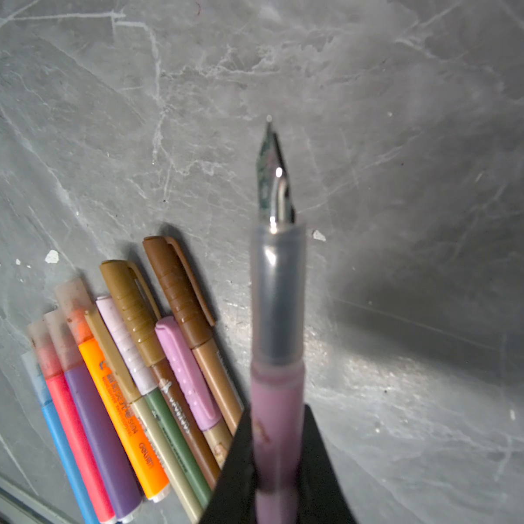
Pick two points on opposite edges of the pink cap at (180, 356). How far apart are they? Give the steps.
Actual size ≈ 5.9 cm
Endpoints: (163, 318), (212, 426)
Size in pixels = √((212 - 163)² + (426 - 318)²) = 119 px
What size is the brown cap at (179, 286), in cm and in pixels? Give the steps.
Actual size ≈ 5.7 cm
Endpoints: (157, 236), (205, 342)
Size in pixels = √((205 - 157)² + (342 - 236)²) = 116 px
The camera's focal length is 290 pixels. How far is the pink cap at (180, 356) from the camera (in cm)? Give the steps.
Distance from the camera = focal length · actual size / size in pixels = 290 · 5.9 / 119 = 14.4 cm
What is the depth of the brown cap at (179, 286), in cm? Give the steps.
Distance from the camera = focal length · actual size / size in pixels = 290 · 5.7 / 116 = 14.2 cm
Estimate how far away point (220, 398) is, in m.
0.151
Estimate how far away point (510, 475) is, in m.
0.118
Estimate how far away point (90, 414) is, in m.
0.181
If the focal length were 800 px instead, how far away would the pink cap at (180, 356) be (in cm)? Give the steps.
Distance from the camera = focal length · actual size / size in pixels = 800 · 5.9 / 119 = 39.7 cm
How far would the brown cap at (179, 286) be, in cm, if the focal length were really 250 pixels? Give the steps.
Distance from the camera = focal length · actual size / size in pixels = 250 · 5.7 / 116 = 12.3 cm
